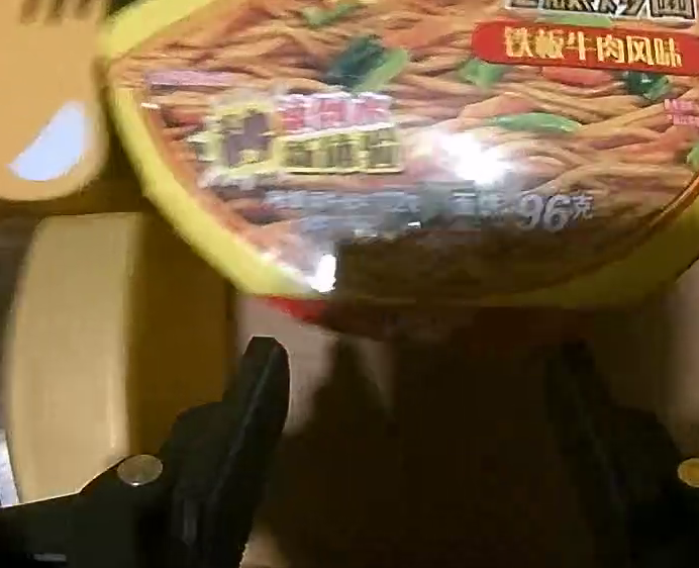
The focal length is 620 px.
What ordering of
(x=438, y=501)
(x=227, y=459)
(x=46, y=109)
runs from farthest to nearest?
1. (x=438, y=501)
2. (x=46, y=109)
3. (x=227, y=459)

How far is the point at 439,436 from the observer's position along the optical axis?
16.7 centimetres

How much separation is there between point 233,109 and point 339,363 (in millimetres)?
79

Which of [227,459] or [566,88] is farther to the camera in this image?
[566,88]

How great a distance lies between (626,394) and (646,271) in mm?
58

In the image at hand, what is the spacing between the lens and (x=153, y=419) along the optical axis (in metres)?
0.131

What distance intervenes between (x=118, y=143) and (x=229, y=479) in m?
0.085

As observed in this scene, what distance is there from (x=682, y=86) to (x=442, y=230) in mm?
60

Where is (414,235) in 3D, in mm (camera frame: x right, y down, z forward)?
(13, -9, 120)

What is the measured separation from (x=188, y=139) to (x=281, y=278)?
0.119ft

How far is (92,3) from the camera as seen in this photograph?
0.455ft

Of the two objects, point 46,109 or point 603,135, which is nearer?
point 603,135

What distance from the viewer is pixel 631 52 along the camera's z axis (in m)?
0.114

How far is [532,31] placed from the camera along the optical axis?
0.118 metres

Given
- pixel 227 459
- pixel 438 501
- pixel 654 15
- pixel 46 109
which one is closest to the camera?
pixel 227 459

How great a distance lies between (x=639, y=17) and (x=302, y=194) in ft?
0.268

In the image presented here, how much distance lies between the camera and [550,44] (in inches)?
4.62

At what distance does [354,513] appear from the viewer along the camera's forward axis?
17.0 cm

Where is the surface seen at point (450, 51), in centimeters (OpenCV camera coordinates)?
(2.0, -4.8, 12.1)

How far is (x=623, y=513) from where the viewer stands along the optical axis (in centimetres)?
7.6

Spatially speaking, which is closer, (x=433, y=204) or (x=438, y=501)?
(x=433, y=204)

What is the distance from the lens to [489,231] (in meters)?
0.118

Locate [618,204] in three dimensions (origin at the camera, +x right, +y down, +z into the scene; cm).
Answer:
(5.3, -1.5, 11.4)
